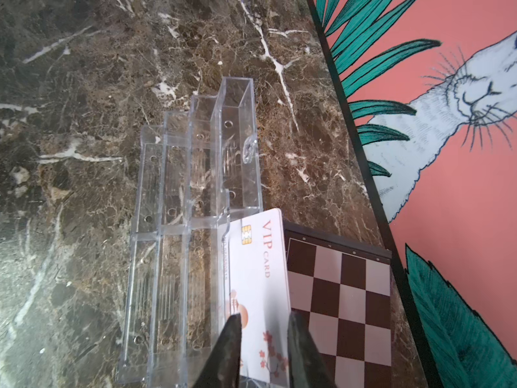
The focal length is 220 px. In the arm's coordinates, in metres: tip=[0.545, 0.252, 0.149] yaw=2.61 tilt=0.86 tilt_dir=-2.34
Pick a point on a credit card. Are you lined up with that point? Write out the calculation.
Credit card: at (257, 262)
Spot straight below the gripper: (244, 317)
Offset right in the image: about 0.005 m
Offset up in the image: about 0.029 m
Image right, in the arm's axes = (cos(yaw), sin(yaw)) = (cos(2.61), sin(2.61)) = (-0.862, 0.507)
Image up, in the arm's axes = (-sin(yaw), cos(yaw)) = (-0.507, -0.862)
Move = offset right * image right + offset up * image up = 0.005 * (-0.862, 0.507) + 0.029 * (-0.507, -0.862) = (-0.019, -0.022) m
Target = tip + move = (0.545, 0.252) + (-0.019, -0.022) = (0.526, 0.230) m
Distance to move = sqrt((-0.019)^2 + (-0.022)^2) = 0.029 m
Lined up (within 0.02 m)? 0.029 >= 0.02, so no
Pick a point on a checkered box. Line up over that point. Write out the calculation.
Checkered box: at (337, 302)
Spot straight below the gripper: (244, 317)
Offset right in the image: about 0.095 m
Offset up in the image: about 0.002 m
Image right, in the arm's axes = (cos(yaw), sin(yaw)) = (cos(2.61), sin(2.61)) = (-0.862, 0.507)
Image up, in the arm's axes = (-sin(yaw), cos(yaw)) = (-0.507, -0.862)
Move = offset right * image right + offset up * image up = 0.095 * (-0.862, 0.507) + 0.002 * (-0.507, -0.862) = (-0.083, 0.046) m
Target = tip + move = (0.545, 0.252) + (-0.083, 0.046) = (0.462, 0.298) m
Distance to move = sqrt((-0.083)^2 + 0.046^2) = 0.095 m
Lined up before the move (within 0.02 m)? 0.095 >= 0.02, so no
